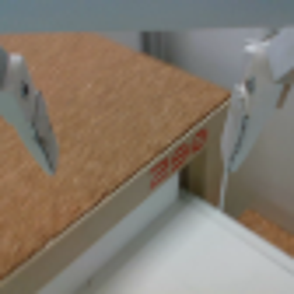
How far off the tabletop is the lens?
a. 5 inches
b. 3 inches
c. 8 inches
c. 8 inches
